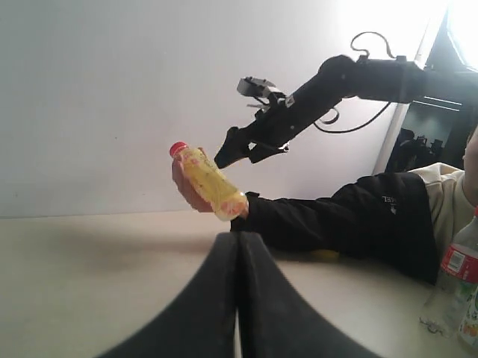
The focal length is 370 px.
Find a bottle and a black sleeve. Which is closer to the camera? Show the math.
Bottle: pixel (210, 183), depth: about 57.0 cm
Black sleeve: pixel (377, 218), depth: about 78.3 cm
Compare the depths: 57.0 < 78.3
Closer: bottle
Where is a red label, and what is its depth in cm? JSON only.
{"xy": [458, 264], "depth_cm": 54.8}
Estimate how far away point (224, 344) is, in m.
0.06
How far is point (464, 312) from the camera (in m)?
0.56
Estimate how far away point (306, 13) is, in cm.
91.0
